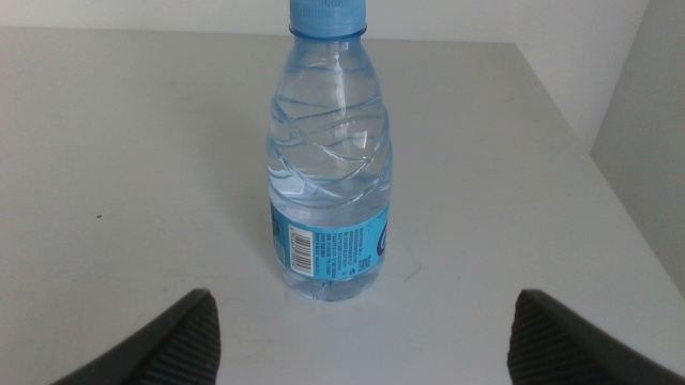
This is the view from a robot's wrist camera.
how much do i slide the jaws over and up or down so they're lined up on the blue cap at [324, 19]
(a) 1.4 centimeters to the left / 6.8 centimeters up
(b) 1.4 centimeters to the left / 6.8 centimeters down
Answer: a
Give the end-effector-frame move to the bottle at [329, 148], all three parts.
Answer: 1.3 centimeters to the left / 1.3 centimeters up / 11.2 centimeters forward
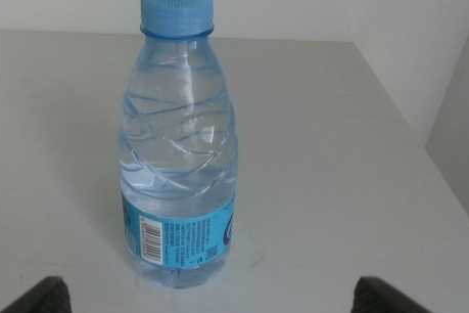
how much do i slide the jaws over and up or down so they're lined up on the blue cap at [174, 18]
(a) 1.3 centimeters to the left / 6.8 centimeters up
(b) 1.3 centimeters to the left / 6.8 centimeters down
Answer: a
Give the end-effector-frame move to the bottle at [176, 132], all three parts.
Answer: 1.3 centimeters to the left / 1.8 centimeters up / 11.2 centimeters forward
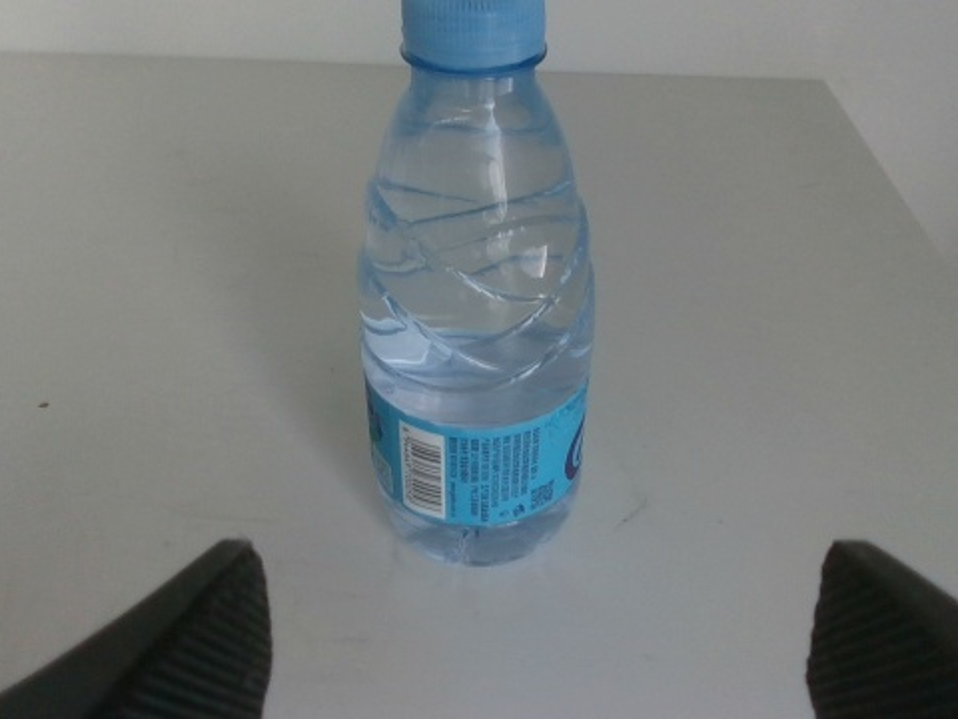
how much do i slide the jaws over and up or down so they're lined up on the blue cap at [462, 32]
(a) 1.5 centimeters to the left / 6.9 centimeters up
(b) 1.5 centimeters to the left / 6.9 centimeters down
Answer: a
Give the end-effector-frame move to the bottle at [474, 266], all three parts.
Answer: 1.3 centimeters to the left / 1.6 centimeters up / 11.0 centimeters forward
